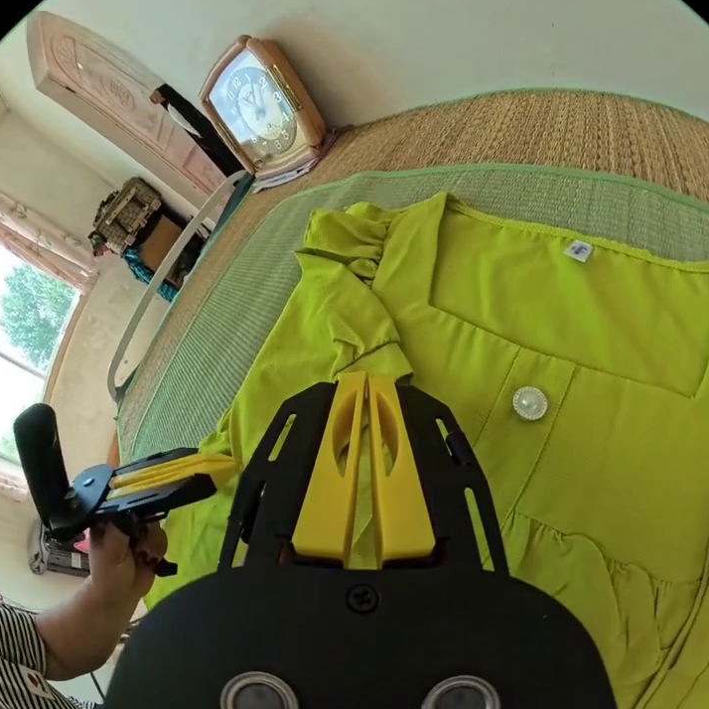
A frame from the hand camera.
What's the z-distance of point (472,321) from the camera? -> 22.8cm
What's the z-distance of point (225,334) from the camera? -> 50.3cm
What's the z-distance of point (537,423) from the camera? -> 16.1cm
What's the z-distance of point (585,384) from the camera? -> 15.2cm
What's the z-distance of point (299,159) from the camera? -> 72.0cm
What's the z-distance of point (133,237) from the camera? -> 178.2cm
